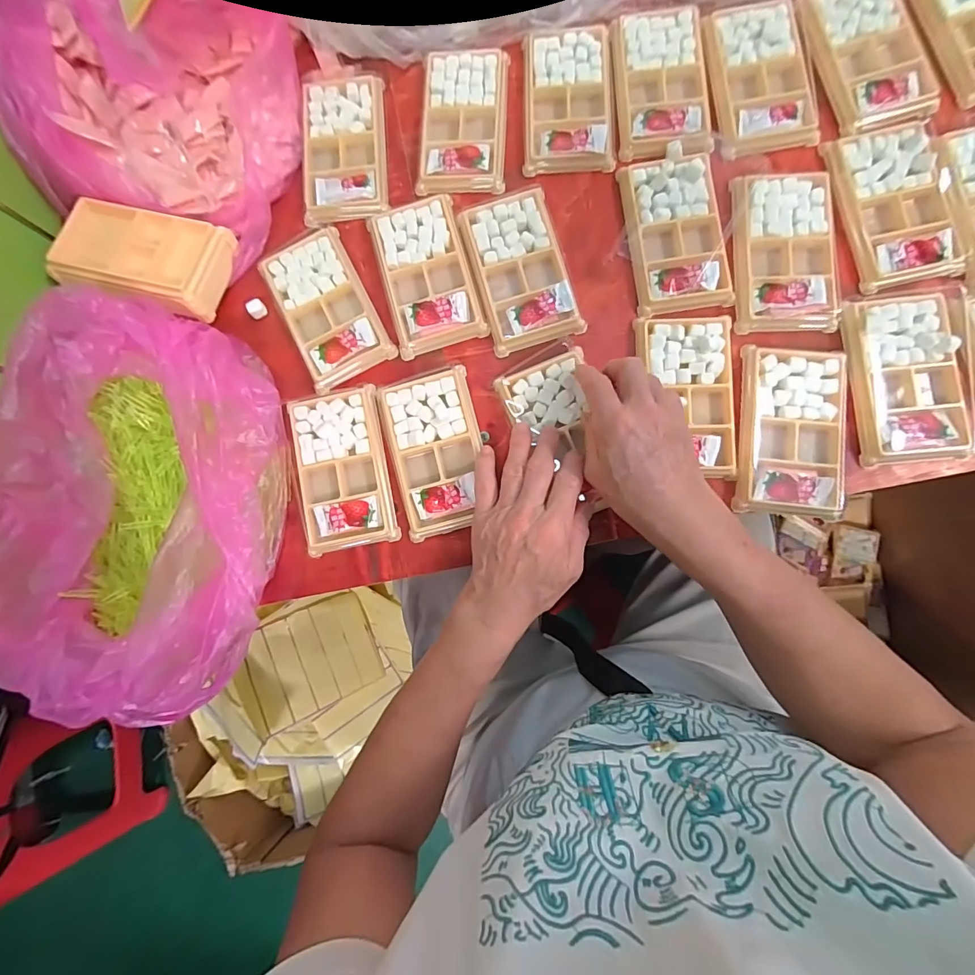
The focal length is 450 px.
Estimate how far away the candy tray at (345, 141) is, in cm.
42.4
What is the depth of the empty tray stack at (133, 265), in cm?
40.1
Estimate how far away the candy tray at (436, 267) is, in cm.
40.4
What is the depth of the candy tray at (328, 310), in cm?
40.8
